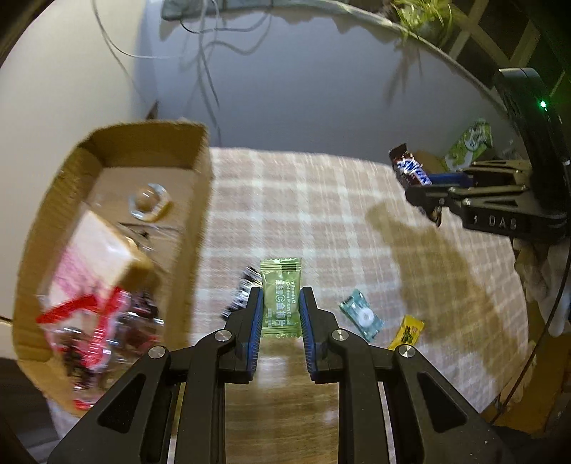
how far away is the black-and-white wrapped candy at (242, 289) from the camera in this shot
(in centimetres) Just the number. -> 17.4
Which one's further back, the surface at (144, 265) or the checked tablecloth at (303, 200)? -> checked tablecloth at (303, 200)
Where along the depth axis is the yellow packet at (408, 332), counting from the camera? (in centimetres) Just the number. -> 17.9
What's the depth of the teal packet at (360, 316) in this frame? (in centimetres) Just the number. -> 18.2
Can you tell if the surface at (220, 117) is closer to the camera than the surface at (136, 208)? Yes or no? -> no
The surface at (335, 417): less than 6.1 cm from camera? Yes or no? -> no
